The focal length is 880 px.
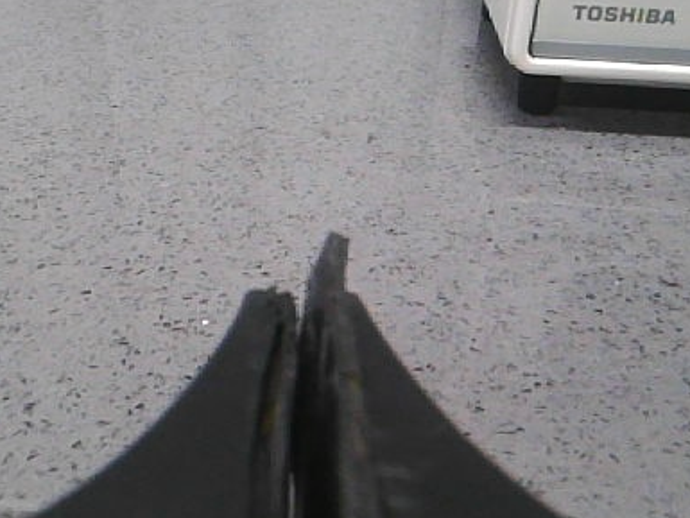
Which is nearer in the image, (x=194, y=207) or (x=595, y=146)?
(x=194, y=207)

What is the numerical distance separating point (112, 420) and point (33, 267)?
76mm

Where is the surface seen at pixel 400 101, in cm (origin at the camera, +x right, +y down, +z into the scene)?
(2.6, -7.3, 40.2)

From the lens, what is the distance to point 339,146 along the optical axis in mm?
358

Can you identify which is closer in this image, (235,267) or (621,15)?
(235,267)

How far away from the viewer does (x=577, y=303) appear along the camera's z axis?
0.272 m

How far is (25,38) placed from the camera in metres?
0.452

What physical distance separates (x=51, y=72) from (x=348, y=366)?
0.359 meters

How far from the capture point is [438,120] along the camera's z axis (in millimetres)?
386

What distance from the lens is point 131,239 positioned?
0.288m

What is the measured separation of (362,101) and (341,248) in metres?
0.252

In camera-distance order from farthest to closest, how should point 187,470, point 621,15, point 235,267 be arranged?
point 621,15 > point 235,267 > point 187,470

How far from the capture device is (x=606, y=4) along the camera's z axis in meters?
0.353

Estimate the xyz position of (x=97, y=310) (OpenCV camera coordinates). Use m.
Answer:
(-0.071, 0.015, 0.255)

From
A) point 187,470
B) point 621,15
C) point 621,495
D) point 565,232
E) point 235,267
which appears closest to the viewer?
point 187,470

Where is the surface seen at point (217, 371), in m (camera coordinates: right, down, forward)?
(-0.014, 0.012, 0.096)

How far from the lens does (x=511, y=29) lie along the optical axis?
14.37 inches

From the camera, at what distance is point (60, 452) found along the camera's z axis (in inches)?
8.23

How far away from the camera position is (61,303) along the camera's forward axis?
0.257 meters

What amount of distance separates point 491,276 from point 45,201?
156mm

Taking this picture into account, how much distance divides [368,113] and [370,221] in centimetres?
9.6

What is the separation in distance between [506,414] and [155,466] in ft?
0.543

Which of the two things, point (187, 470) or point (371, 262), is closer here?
point (187, 470)
